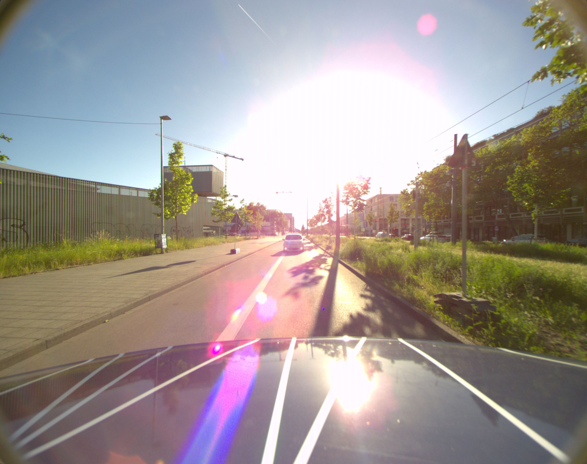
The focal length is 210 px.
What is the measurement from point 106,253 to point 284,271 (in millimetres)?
9067

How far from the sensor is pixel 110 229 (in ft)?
60.9

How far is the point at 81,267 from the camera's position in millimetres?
8693

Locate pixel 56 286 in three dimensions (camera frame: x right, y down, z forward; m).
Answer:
(-6.99, 1.52, 6.06)

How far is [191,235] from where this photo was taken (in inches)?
1205

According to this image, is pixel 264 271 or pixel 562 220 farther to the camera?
pixel 562 220

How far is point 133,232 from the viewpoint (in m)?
20.9

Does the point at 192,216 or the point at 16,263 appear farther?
the point at 192,216

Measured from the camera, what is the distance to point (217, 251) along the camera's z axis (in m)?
16.6

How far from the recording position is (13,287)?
5.84 metres

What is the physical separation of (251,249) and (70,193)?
46.3 ft

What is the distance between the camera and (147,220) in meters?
22.6

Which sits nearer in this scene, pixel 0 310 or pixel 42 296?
pixel 0 310

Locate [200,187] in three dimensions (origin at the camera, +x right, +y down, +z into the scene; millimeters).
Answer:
(-16777, -8314, 36886)

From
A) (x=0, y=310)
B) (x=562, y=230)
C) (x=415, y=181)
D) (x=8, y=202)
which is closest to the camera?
(x=0, y=310)

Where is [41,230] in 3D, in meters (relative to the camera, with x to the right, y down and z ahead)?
(-17.04, -0.27, 13.89)

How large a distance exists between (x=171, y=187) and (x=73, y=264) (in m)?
10.1

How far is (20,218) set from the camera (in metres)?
12.9

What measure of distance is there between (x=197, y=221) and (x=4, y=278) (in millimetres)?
26652

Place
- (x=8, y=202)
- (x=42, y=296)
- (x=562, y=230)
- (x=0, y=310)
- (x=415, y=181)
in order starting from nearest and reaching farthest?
(x=0, y=310) → (x=42, y=296) → (x=8, y=202) → (x=562, y=230) → (x=415, y=181)

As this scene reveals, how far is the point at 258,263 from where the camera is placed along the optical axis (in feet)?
37.0

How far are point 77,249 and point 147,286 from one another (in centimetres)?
751

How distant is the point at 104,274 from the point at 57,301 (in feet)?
10.7
